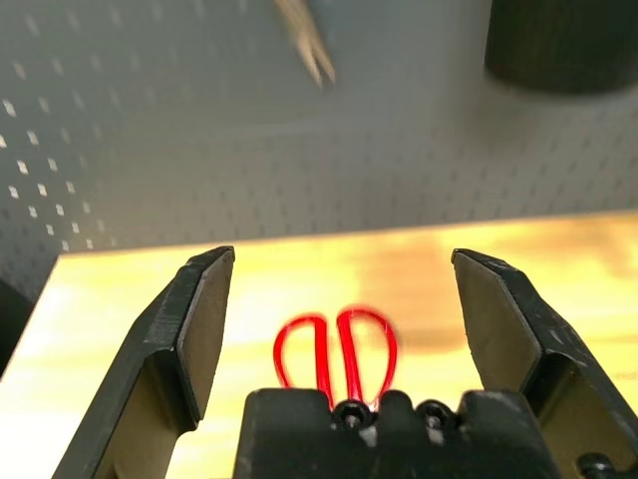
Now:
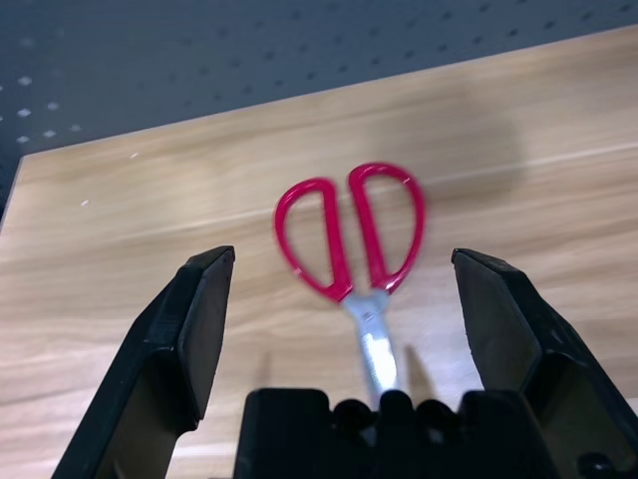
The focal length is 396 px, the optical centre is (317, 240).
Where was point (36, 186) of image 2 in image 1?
[67, 284]
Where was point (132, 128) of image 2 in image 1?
[162, 247]
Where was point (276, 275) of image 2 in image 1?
hidden
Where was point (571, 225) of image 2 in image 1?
hidden
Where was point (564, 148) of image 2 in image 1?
hidden
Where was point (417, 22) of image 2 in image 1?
[401, 204]
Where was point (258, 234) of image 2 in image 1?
[259, 355]
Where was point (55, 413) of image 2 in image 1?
out of view
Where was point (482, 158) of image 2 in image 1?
[445, 313]
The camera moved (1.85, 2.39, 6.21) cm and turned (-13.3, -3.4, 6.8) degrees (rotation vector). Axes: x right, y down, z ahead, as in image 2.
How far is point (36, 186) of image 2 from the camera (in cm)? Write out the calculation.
In image 1: (67, 284)
Lens distortion: small
With the camera's turn undone = (67, 284) rotated by (13.3, 3.4, -6.8) degrees = (102, 219)
Parallax in x = 102 − 36 = 66 px
Pixels from centre = 102 − 317 = -215 px
Depth = (focal length × move right − pixels from centre × move ahead) ÷ parallax = (396 × 1.85 − (-215) × 6.21) ÷ 66 = (732.6 − (-1335.15)) ÷ 66 = 2067.75 ÷ 66 = 31.3 cm
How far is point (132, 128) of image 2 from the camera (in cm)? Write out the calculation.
In image 1: (162, 247)
Lens distortion: small
With the camera's turn undone = (162, 247) rotated by (13.3, 3.4, -6.8) degrees = (183, 172)
Parallax in x = 183 − 132 = 51 px
Pixels from centre = 183 − 317 = -134 px
Depth = (focal length × move right − pixels from centre × move ahead) ÷ parallax = (396 × 1.85 − (-134) × 6.21) ÷ 51 = (732.6 − (-832.14)) ÷ 51 = 1564.74 ÷ 51 = 30.7 cm
